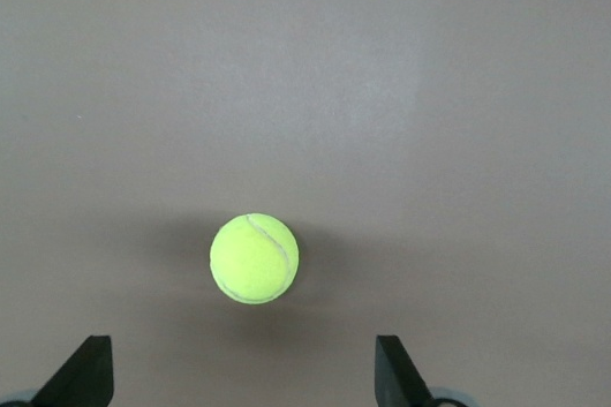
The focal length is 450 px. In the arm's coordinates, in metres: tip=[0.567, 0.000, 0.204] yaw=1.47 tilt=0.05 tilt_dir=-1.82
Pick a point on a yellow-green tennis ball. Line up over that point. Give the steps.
Yellow-green tennis ball: pixel (253, 249)
Spot straight below the gripper: (270, 241)
Error right in the image ≈ -0.014 m
Error up in the image ≈ -0.005 m
Image right, in the arm's axes = (cos(yaw), sin(yaw)) = (cos(1.47), sin(1.47)) = (0.101, 0.995)
Image up, in the arm's axes = (-sin(yaw), cos(yaw)) = (-0.995, 0.101)
Move = error right × image right + error up × image up = -0.014 × (0.101, 0.995) + (-0.005) × (-0.995, 0.101) = (0.004, -0.014) m
Goal = tip + move = (0.567, 0.000) + (0.004, -0.014) = (0.571, -0.014) m
Distance to move = √(0.004² + (-0.014)²) = 0.015 m
Lined up before the move (within 0.02 m)? 0.015 < 0.02, so yes
